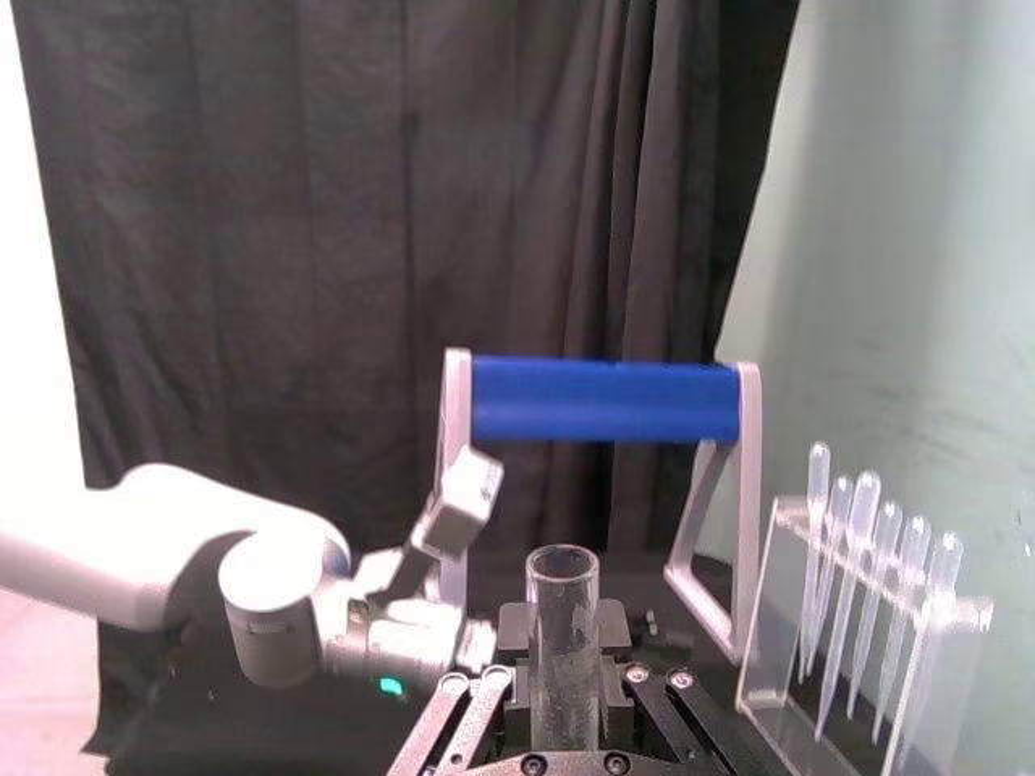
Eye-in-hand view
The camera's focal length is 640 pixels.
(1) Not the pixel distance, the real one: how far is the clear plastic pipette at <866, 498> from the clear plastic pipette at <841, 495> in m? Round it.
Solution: Around 0.03 meters.
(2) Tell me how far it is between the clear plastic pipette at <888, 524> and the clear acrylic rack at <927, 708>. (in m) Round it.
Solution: Around 0.11 meters.
